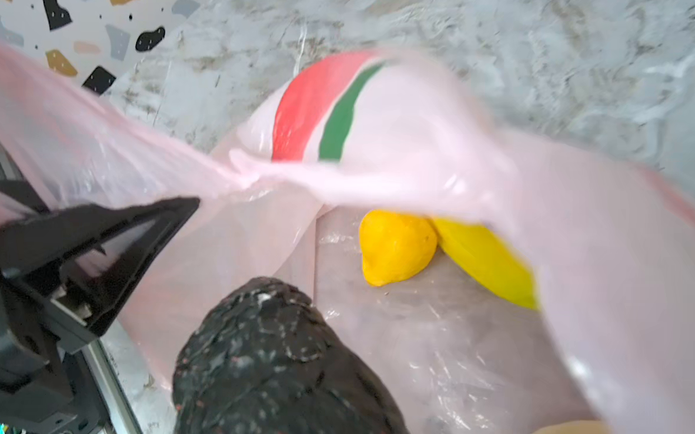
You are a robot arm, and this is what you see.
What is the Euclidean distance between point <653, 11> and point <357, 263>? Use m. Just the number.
0.324
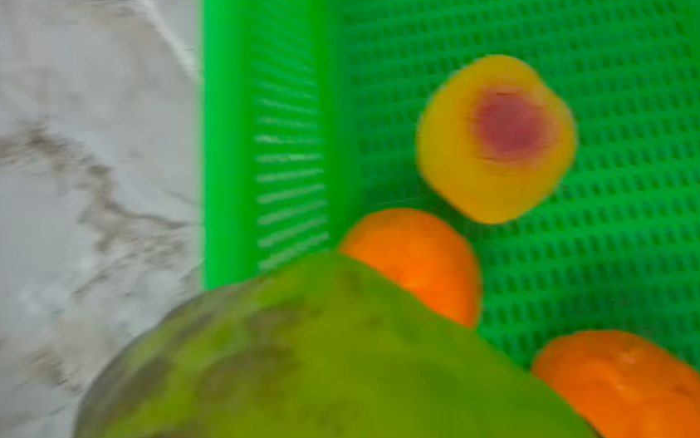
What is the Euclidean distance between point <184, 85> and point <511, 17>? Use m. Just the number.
0.183
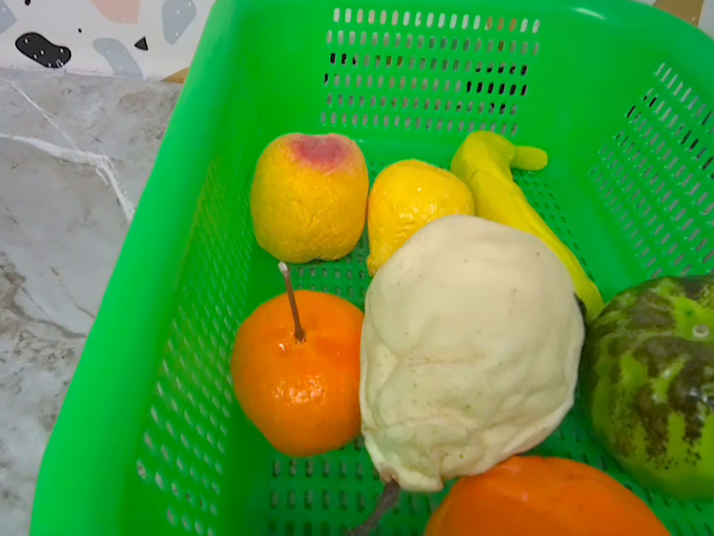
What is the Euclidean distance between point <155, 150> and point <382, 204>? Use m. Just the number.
0.183
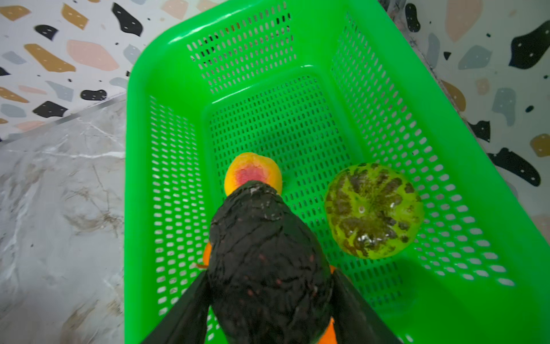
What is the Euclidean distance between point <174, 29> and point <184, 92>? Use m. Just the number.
0.067
